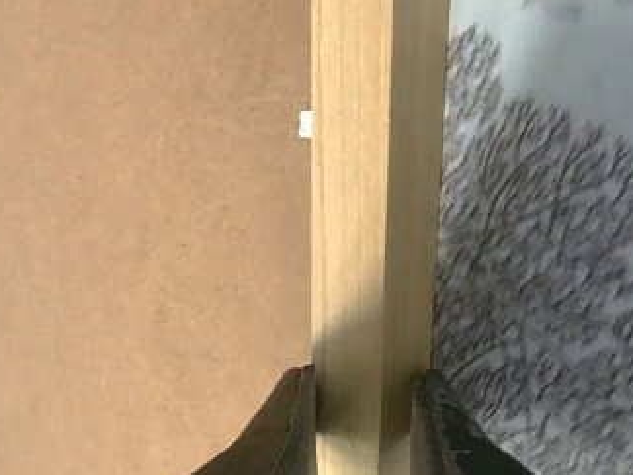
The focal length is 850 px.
Camera-to-point at (217, 126) range?
1. 15.7 centimetres 2. 24.4 centimetres

1.

Let me know the depth of the point at (182, 454).
1. 18.9 centimetres 2. 33.3 centimetres

1.

I'm trying to tell which is farther from the camera, the point at (587, 214) or the point at (153, 411).
1. the point at (153, 411) 2. the point at (587, 214)

1.

Find the depth of the point at (538, 102).
1. 12.4 centimetres 2. 8.7 centimetres 3. 17.8 centimetres 4. 25.4 centimetres

1.

From where this photo was taken, how far away is the point at (90, 388)?
1. 20.8 centimetres 2. 36.9 centimetres

1.

At what distance from the camera does the point at (180, 172) appear?
1. 16.7 centimetres 2. 44.4 centimetres 3. 27.2 centimetres 4. 72.5 centimetres

1.

Straight-line distance, the point at (217, 126) to the point at (587, 214)?
1. 13.3 centimetres 2. 6.9 centimetres

2.

